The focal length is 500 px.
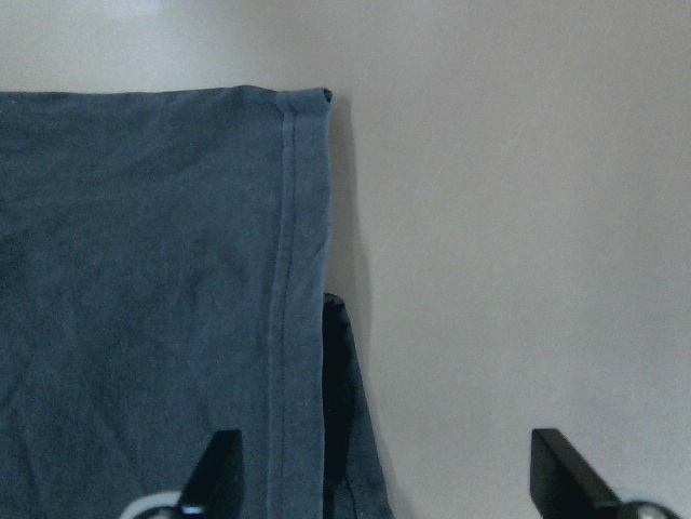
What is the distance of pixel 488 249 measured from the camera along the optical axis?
9.31 inches

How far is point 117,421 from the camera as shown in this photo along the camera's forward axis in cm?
21.5

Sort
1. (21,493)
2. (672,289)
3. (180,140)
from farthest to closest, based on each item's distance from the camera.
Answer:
(180,140), (672,289), (21,493)

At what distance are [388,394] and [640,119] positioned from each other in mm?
192

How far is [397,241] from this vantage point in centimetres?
23.9

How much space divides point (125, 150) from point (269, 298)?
0.373 feet

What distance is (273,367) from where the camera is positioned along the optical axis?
216 mm

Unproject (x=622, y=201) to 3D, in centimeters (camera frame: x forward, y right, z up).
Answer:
(24.4, 13.5, 2.7)

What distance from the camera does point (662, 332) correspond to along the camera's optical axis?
0.726 feet

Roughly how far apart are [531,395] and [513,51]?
182 mm

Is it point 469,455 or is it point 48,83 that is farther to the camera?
point 48,83

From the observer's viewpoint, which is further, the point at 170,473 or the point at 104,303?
the point at 104,303

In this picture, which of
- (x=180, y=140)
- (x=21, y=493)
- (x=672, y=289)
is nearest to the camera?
(x=21, y=493)

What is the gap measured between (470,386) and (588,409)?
0.164ft

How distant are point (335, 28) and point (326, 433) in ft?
0.697

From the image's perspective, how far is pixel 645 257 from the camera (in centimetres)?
23.3

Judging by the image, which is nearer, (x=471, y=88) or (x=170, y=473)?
(x=170, y=473)

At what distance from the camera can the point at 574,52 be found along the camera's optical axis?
272mm

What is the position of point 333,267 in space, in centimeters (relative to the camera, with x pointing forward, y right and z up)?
(23.4, -0.6, -0.5)

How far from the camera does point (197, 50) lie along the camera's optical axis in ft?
0.907

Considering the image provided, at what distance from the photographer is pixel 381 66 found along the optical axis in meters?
0.271

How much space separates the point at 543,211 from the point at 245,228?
145mm

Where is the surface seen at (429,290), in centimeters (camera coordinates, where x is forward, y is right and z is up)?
(23.0, 3.8, -1.5)
